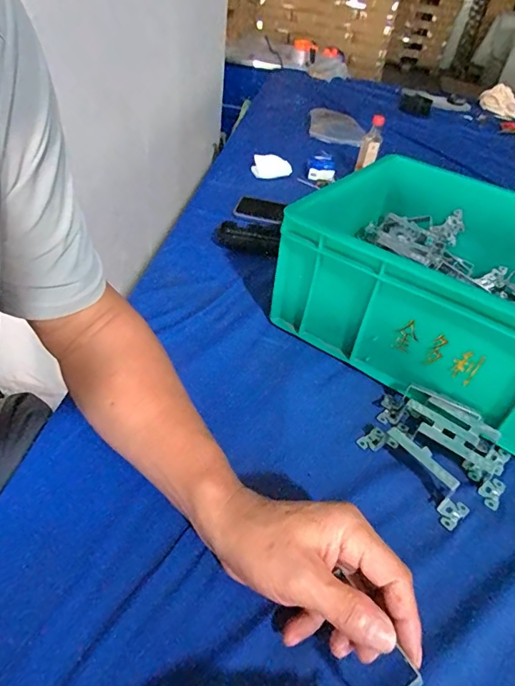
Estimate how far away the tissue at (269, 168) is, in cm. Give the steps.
Edge pixels: (250, 167), (291, 167)
Real size ≈ 8.3 cm
Size in pixels = 291 − 250 = 41 px
Focal length ≈ 440 px
Distance from the camera = focal length × real size / size in pixels = 440 × 8.3 / 41 = 89.1 cm
